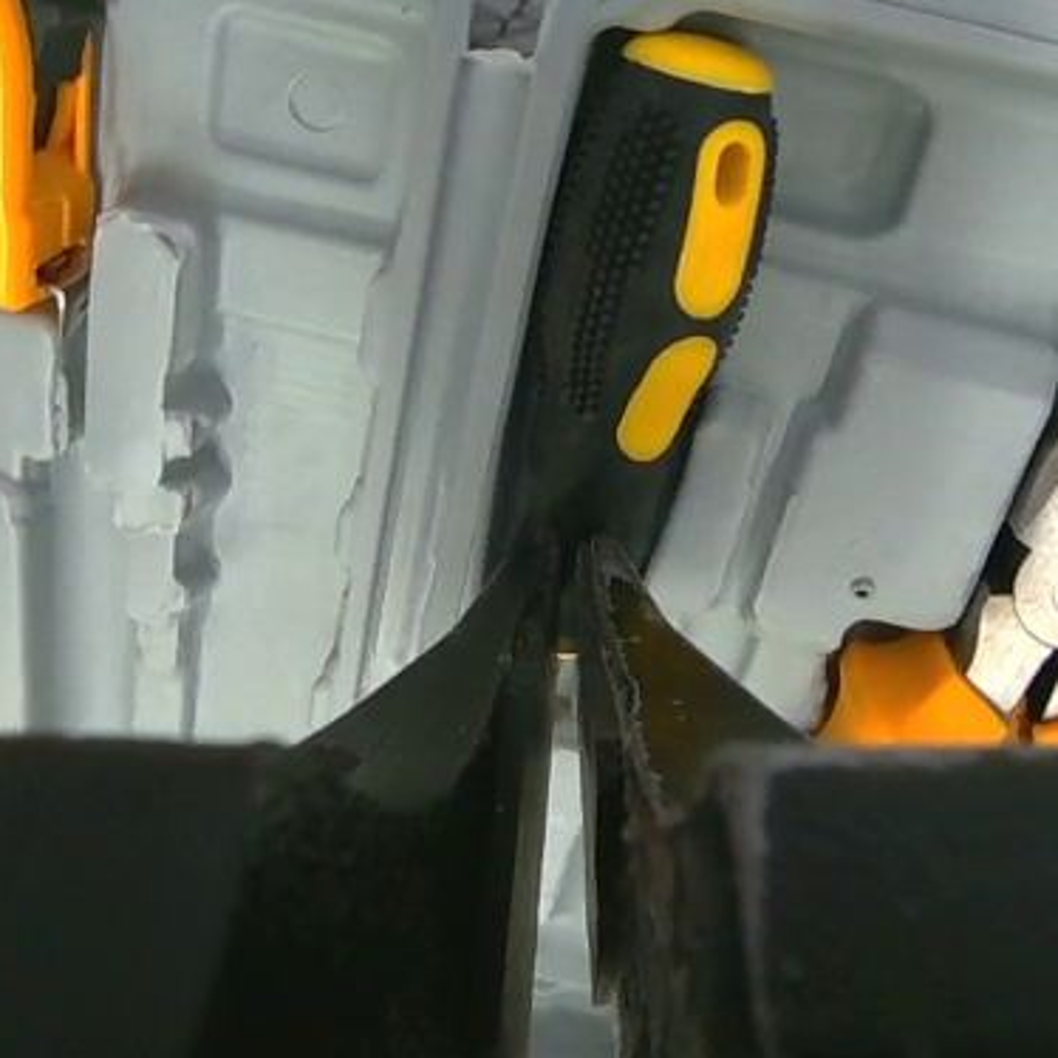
Input: Could you tell me how long the screwdriver @ (646, 264) is in the real world? Roughly is fine. Say it as you would aloud.
Output: six centimetres
Input: Estimate how far from the lens the screwdriver @ (646, 264) is. Roughly is fine. Say it as you would aloud.
Output: twelve centimetres
Input: Verify: width of the screwdriver @ (646, 264) > 4 centimetres?
Output: no
